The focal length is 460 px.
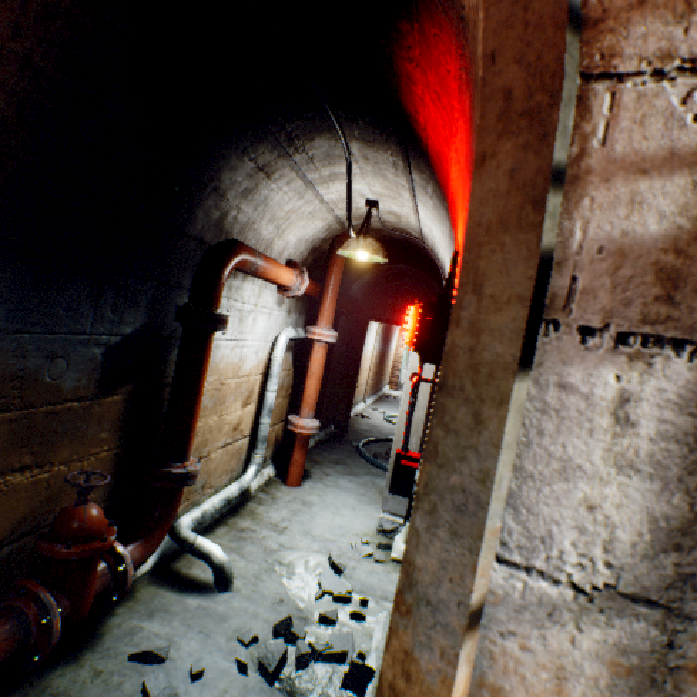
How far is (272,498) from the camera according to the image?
4795 millimetres

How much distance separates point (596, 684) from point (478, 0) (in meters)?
1.05

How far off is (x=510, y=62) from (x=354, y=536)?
4.25 meters

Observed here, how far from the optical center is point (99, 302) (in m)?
2.24

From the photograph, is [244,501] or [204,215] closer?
[204,215]

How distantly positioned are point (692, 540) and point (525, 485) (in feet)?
0.64

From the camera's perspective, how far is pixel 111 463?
261 cm

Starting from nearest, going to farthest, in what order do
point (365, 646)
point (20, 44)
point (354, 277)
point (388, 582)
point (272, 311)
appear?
point (20, 44) → point (365, 646) → point (388, 582) → point (272, 311) → point (354, 277)

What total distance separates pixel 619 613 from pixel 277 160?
120 inches

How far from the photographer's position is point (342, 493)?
17.6ft

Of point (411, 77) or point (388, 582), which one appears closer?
point (411, 77)

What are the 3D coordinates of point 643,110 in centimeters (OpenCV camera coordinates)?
(38, -31, 59)

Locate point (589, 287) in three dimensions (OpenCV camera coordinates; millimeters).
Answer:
(319, -83, 623)

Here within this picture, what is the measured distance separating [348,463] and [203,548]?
11.9ft

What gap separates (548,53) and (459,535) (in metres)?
0.68

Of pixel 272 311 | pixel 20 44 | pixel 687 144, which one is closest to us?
pixel 687 144

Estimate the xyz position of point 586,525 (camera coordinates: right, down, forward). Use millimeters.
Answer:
(306, 227, 620)

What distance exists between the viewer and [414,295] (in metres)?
8.19

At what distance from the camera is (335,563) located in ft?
11.5

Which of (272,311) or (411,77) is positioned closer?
(411,77)

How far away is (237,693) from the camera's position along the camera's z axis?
231 cm

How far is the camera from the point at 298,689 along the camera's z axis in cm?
239

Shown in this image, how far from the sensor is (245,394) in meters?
4.32
